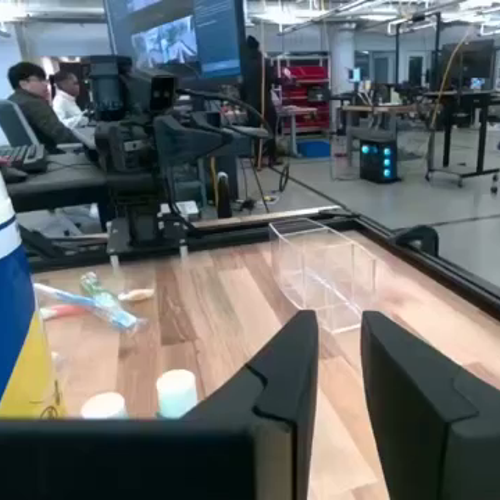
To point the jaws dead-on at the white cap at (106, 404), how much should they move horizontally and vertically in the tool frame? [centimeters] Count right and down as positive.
-11.5, 10.9
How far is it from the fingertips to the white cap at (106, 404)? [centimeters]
19.0
